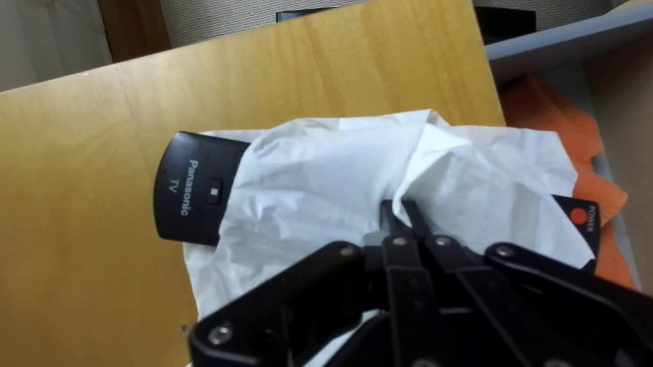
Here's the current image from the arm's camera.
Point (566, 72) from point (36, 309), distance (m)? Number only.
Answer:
0.543
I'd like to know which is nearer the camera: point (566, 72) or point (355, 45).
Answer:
point (355, 45)
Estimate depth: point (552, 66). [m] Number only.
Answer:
0.419
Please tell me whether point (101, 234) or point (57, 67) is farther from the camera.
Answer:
point (57, 67)
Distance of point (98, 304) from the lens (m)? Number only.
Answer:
0.188
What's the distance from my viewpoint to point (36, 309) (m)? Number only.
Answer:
0.185
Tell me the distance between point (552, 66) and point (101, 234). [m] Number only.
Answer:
0.459
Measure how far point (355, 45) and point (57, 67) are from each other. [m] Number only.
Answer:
0.726
